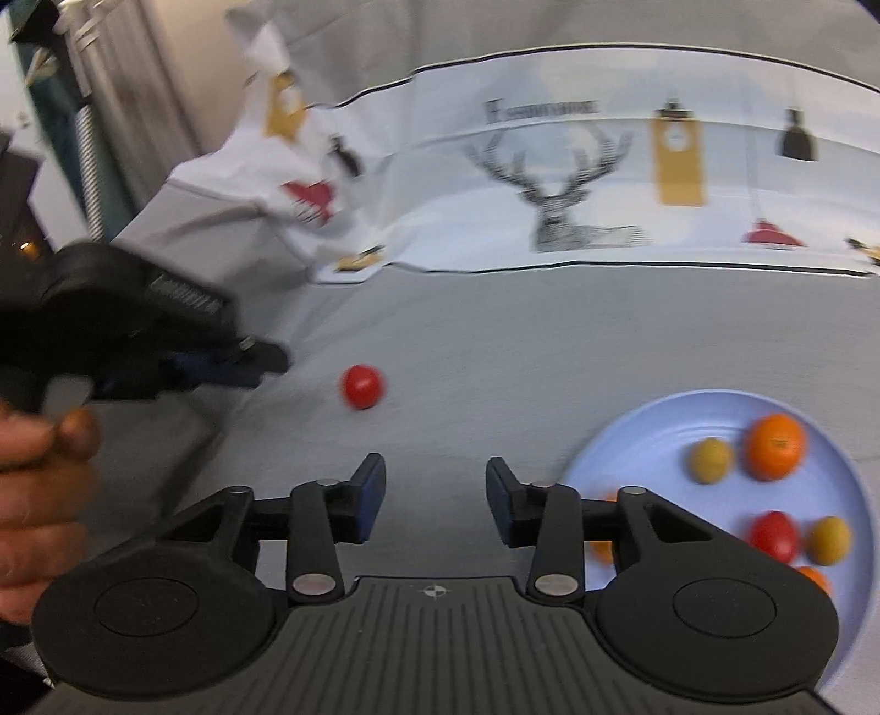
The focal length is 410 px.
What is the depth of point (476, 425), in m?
0.27
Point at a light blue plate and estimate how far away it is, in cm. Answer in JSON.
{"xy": [643, 450], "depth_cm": 21.8}
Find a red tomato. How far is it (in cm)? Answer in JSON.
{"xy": [362, 385], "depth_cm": 29.5}
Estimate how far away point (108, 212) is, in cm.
53.4
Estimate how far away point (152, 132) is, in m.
0.60
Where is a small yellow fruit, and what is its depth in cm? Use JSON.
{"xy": [710, 460], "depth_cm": 18.9}
